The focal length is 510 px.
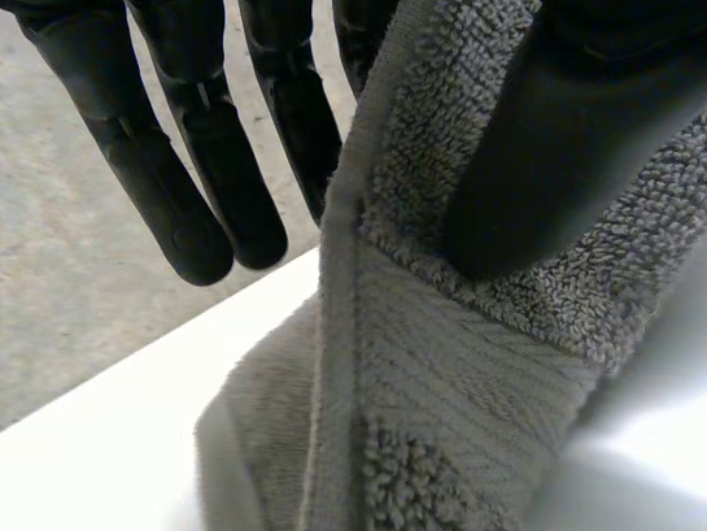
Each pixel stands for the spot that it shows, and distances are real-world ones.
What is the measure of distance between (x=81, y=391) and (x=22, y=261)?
13.4 cm

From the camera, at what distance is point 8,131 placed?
18.58 inches

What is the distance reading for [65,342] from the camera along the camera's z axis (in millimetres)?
487

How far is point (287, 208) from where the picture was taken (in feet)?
2.034

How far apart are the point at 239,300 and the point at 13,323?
20.8 cm

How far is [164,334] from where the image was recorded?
53.6 centimetres

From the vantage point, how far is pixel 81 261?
498 millimetres

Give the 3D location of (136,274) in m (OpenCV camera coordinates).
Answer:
(-0.225, 0.010, 0.525)

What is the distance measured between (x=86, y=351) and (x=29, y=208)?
0.147 meters

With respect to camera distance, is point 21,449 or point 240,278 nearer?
point 21,449

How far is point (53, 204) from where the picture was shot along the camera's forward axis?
48.8 cm

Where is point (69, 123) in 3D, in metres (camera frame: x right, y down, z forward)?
(-0.281, -0.140, 0.499)

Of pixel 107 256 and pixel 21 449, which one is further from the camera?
pixel 107 256

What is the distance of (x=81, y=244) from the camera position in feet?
1.637

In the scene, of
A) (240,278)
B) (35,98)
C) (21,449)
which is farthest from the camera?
(240,278)

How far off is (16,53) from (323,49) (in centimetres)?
34.3

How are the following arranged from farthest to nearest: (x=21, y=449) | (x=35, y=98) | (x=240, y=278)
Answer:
(x=240, y=278)
(x=35, y=98)
(x=21, y=449)

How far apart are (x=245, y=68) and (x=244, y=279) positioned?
0.249 m

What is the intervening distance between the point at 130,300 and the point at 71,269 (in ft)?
0.204

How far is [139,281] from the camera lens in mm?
526

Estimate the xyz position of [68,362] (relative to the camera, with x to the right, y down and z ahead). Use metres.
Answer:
(-0.277, 0.095, 0.487)

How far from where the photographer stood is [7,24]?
1.562 ft
